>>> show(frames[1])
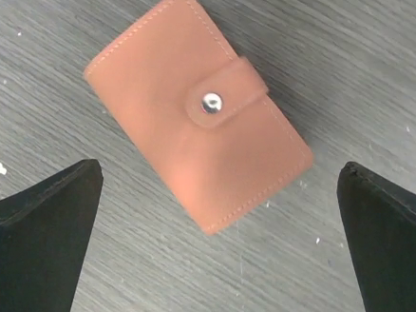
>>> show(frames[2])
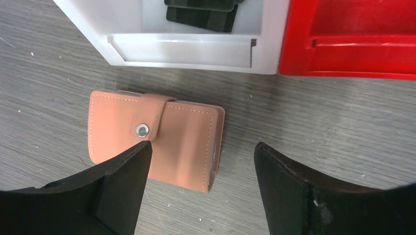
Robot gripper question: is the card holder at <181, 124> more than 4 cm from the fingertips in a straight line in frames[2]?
nope

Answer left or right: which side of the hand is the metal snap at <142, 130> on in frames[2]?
left

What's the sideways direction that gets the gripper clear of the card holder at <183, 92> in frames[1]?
right

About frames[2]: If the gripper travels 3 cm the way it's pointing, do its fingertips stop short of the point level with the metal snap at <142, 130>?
nope

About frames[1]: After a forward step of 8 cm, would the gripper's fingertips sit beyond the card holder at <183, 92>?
yep

